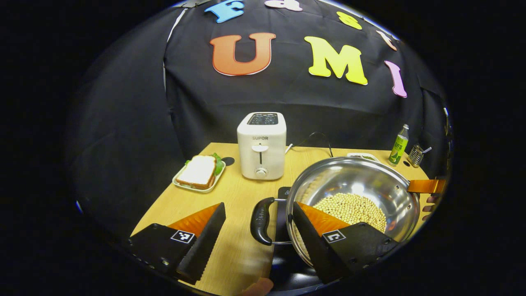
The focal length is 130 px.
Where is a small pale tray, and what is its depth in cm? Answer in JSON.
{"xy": [176, 183], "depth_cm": 29.0}
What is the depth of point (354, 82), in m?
0.43
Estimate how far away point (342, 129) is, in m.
0.55
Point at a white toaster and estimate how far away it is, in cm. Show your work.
Location: (261, 128)
Edges: (238, 145), (285, 145)
Apparent size = 285 - 238 = 47 px
Actual size ≈ 10.7 cm
Distance from the camera = focal length * actual size / apparent size = 130 * 10.7 / 47 = 29.6 cm
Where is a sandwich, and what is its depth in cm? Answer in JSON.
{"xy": [196, 178], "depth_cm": 28.6}
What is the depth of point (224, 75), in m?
0.47
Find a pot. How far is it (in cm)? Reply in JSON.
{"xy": [338, 175], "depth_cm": 22.0}
